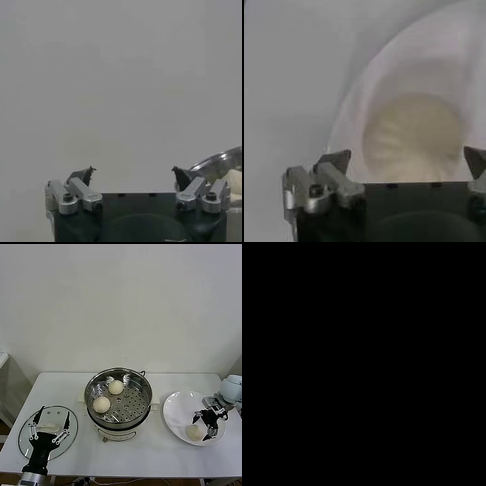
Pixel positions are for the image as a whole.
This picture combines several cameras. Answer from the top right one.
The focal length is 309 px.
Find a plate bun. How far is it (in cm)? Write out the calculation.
Location: (412, 136)
Endpoints: (364, 137), (463, 137)
Size in the image = 463 - 364 = 99 px
True size ≈ 7.8 cm
Distance from the camera = focal length * true size / size in the image = 309 * 7.8 / 99 = 24.3 cm
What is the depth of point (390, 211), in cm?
14.7
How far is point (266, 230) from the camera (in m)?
0.27
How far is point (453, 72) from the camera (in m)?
0.27
